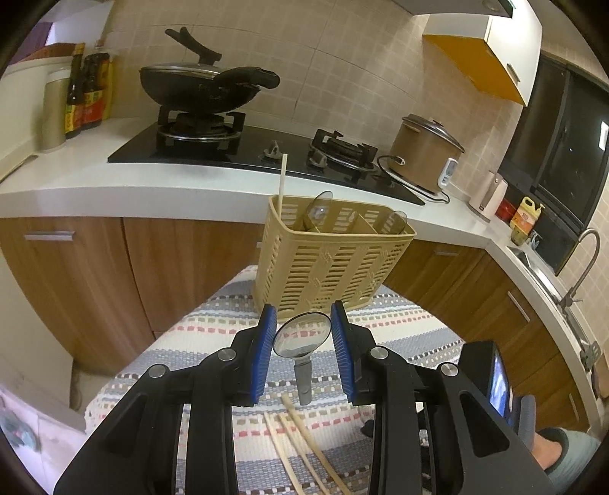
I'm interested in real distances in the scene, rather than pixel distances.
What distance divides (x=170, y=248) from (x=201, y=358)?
205 millimetres

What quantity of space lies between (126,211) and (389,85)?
1042 mm

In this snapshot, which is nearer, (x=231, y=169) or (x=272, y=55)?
(x=231, y=169)

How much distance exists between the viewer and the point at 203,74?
0.302 m

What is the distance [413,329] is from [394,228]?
176 millimetres

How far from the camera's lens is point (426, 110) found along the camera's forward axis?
0.887 m

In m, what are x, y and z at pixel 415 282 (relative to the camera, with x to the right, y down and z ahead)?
(0.362, 0.097, 0.696)

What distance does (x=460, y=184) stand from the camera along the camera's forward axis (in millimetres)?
1091

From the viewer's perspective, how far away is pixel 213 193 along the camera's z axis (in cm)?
29.3

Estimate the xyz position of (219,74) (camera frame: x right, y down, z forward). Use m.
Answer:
(-0.144, -0.303, 0.294)

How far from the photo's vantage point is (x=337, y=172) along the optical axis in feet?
1.643

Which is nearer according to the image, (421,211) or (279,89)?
(421,211)

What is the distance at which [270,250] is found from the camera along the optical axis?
248mm

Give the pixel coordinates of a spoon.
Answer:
[302, 338]

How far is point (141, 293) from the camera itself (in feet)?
1.263

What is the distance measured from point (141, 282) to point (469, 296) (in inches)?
42.16

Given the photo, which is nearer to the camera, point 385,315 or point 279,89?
point 385,315

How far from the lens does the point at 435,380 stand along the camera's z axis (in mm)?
64
